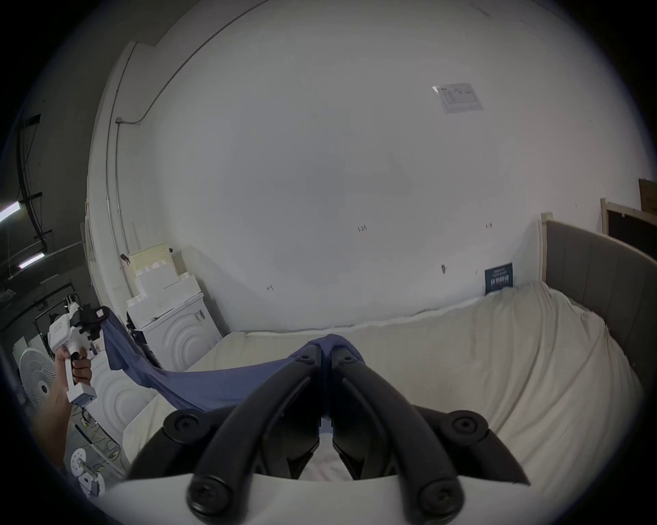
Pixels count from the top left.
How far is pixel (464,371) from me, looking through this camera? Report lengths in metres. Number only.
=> 0.429
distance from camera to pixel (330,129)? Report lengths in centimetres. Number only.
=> 78.6
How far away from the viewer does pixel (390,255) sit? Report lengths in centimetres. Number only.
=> 88.3
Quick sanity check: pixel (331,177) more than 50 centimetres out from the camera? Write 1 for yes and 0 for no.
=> 1
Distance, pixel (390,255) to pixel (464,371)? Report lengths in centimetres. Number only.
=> 59.4
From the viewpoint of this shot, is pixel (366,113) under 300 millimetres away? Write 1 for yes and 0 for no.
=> 0
